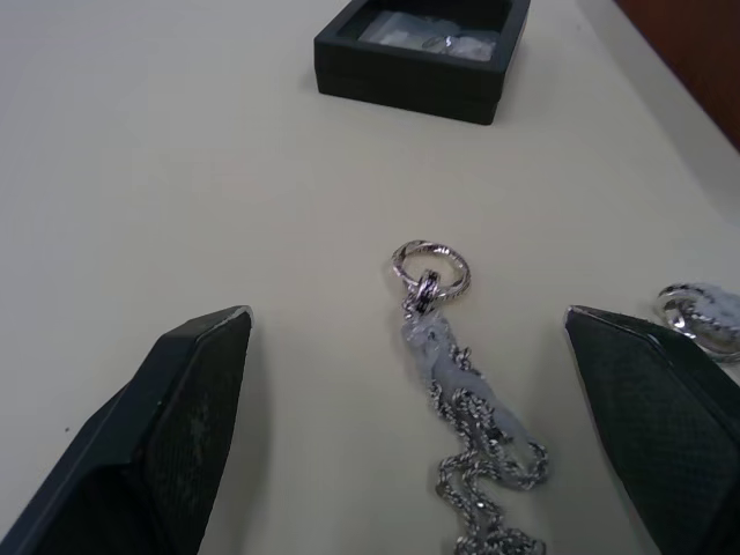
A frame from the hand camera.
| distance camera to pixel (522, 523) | 0.081 m |
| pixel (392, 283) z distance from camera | 0.115 m |
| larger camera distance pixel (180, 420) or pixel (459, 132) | pixel (459, 132) |
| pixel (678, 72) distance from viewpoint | 0.179 m |
